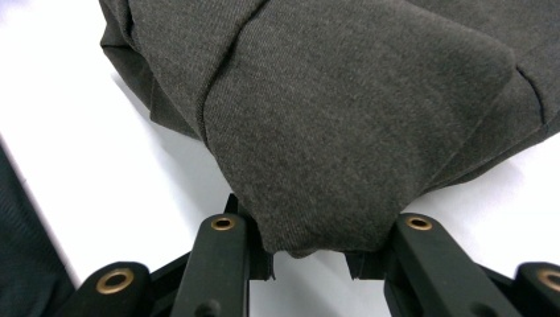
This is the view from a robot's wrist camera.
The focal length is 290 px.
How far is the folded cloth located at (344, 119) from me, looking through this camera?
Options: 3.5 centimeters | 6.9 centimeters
6.9 centimeters
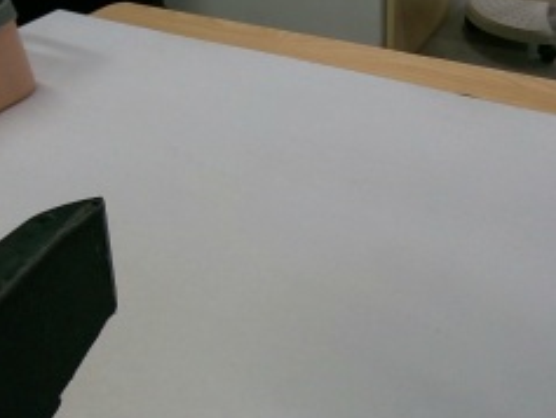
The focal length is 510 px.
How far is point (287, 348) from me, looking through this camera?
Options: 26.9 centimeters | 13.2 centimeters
26.9 centimeters
